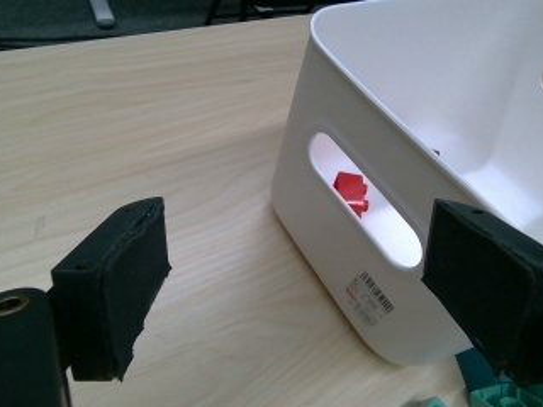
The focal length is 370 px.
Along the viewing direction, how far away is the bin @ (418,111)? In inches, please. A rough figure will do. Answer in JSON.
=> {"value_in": 14}
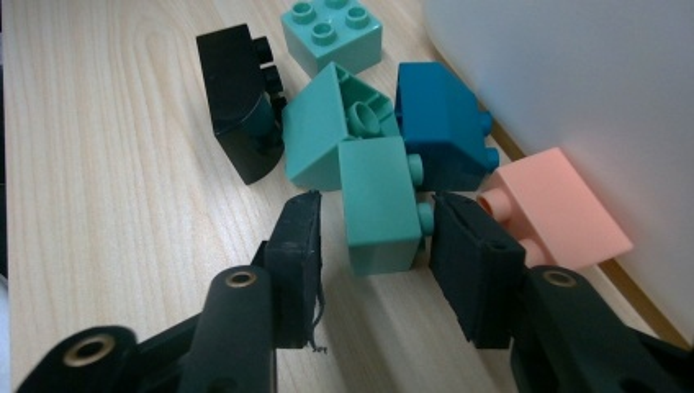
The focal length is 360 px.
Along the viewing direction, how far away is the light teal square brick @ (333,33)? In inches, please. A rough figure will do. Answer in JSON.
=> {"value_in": 5}
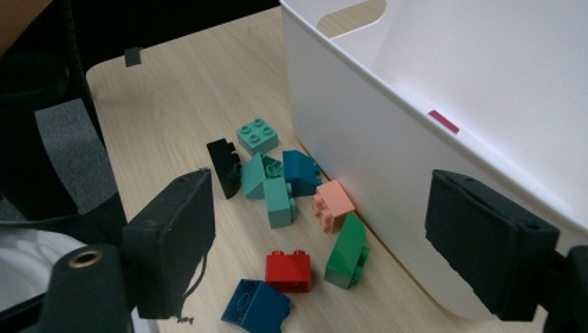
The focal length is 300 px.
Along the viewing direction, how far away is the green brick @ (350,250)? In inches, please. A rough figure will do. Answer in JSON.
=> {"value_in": 9}
